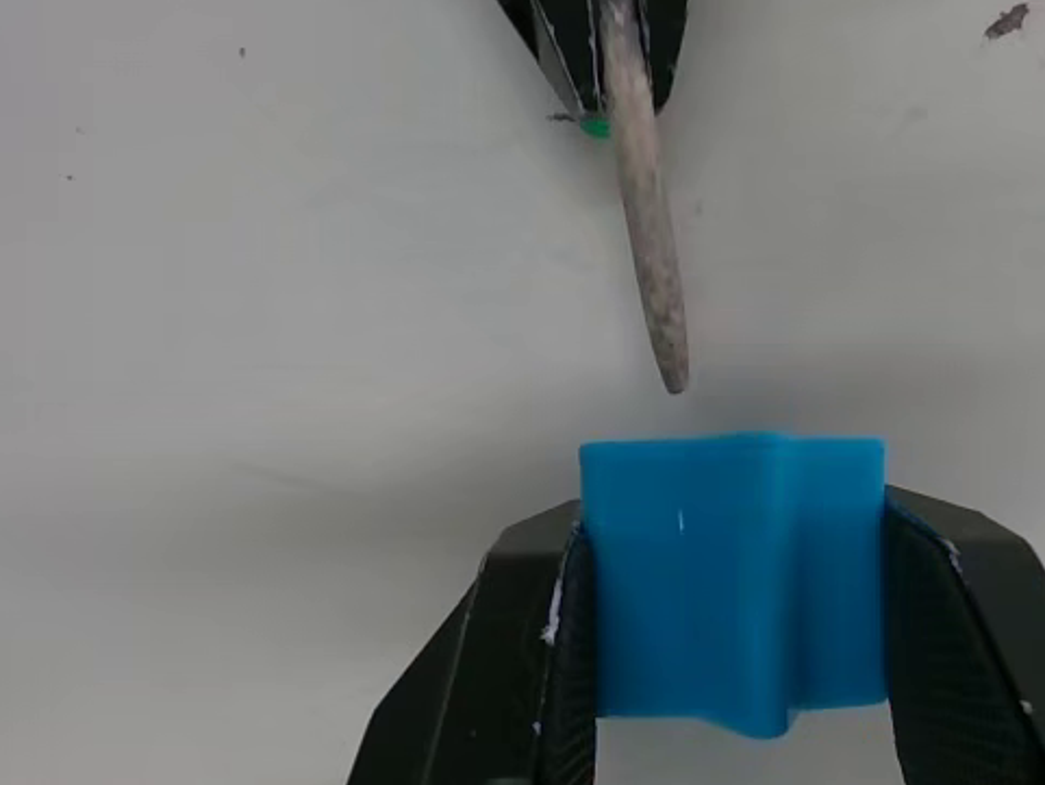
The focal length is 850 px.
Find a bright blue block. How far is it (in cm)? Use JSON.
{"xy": [733, 542], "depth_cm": 8.3}
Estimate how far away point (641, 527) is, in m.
0.09
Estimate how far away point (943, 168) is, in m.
0.11
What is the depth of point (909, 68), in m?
0.12
